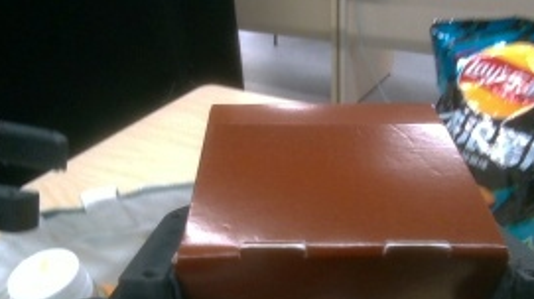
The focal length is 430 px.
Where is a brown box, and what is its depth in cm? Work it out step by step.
Location: (343, 252)
Edges: (178, 271), (501, 271)
Span in the image = 501 - 178 = 323 px
True span ≈ 5.4 cm
Depth = focal length * true span / span in the image = 430 * 5.4 / 323 = 7.2 cm
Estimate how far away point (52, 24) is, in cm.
120.6
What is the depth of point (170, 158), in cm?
57.2
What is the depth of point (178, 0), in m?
1.462
